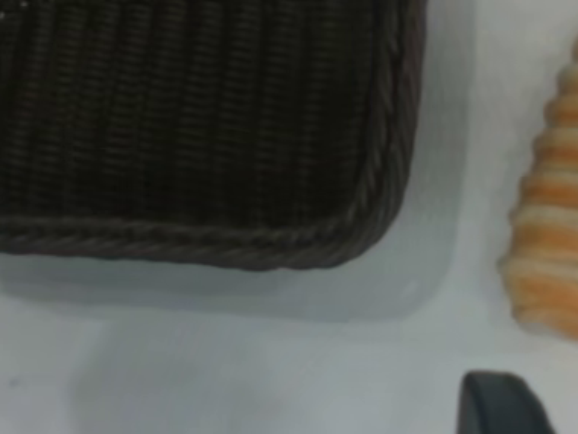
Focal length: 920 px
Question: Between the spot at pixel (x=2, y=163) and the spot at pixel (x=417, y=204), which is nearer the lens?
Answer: spot at pixel (x=417, y=204)

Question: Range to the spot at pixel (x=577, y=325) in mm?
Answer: 360

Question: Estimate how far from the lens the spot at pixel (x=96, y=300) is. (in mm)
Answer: 458

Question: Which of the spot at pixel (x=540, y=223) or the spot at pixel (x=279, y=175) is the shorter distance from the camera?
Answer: spot at pixel (x=540, y=223)

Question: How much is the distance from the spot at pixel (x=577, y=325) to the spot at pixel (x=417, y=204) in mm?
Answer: 97

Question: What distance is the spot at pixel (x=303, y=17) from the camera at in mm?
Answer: 471

